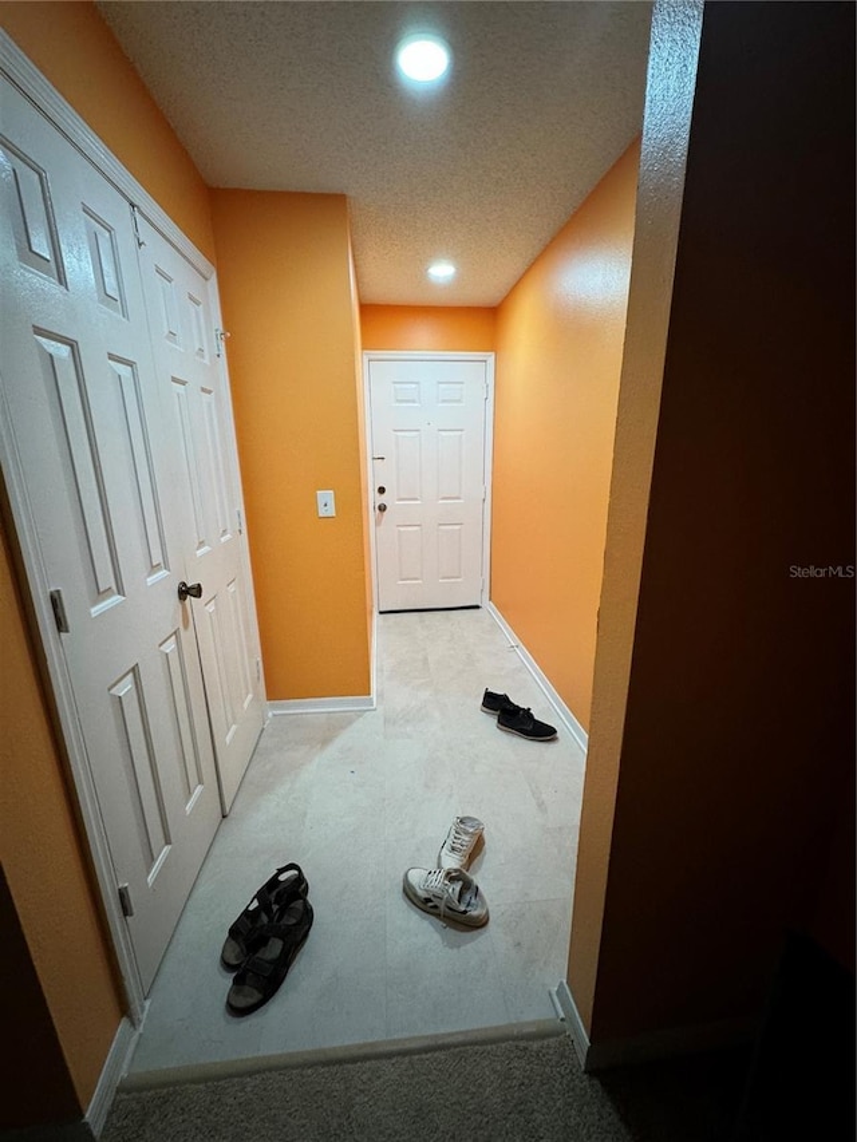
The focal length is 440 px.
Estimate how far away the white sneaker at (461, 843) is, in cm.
147.0
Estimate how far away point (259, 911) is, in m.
1.256
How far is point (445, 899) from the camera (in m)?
1.311
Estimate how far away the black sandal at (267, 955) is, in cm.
114.0
